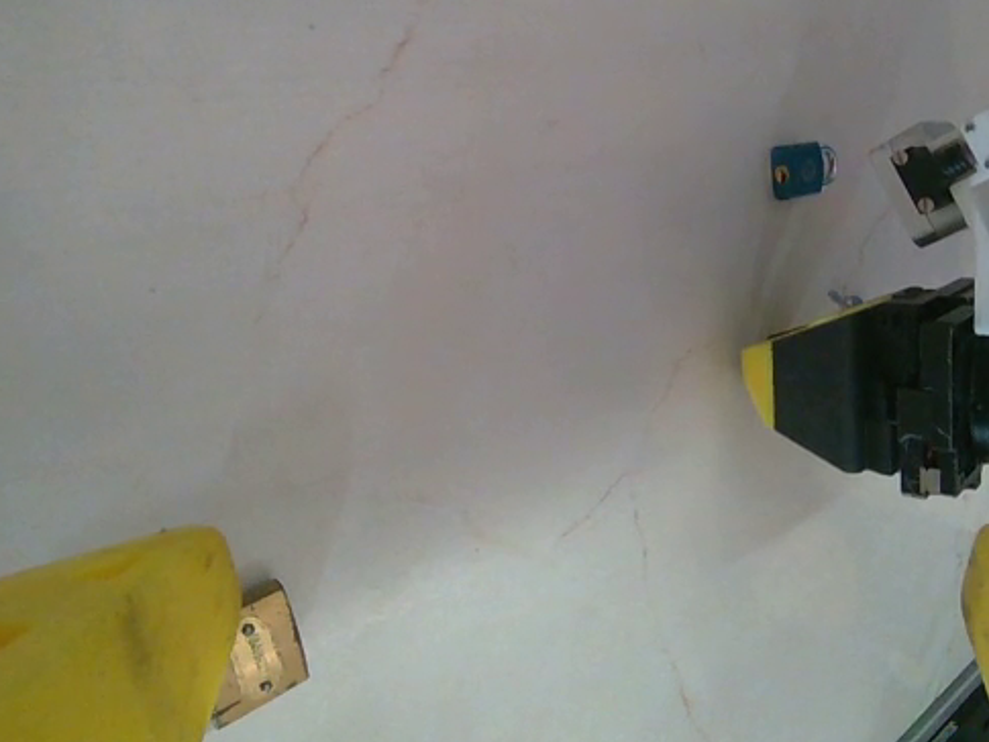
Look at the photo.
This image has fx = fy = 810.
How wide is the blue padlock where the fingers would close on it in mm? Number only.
24
